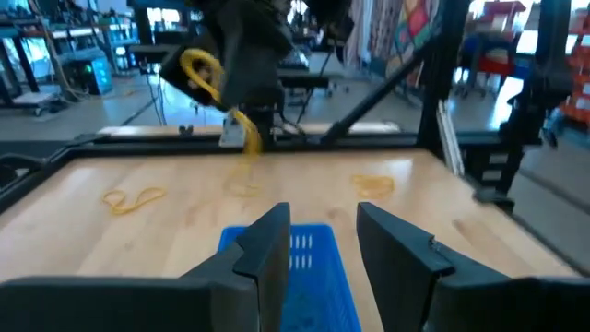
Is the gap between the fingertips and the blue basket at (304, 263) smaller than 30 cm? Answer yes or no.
Yes
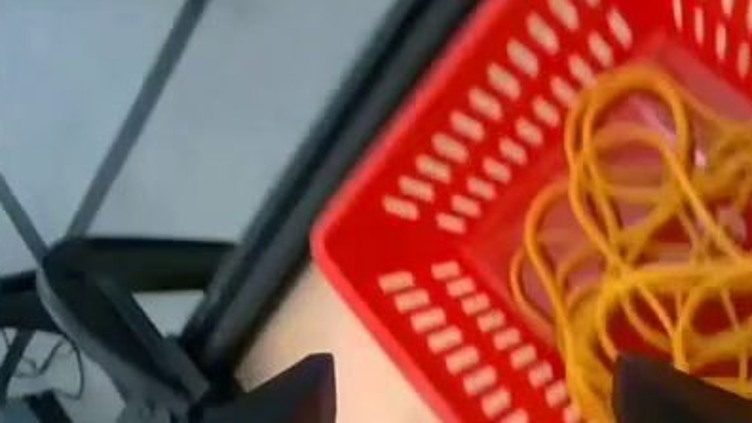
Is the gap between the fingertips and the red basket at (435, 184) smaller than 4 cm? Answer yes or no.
No
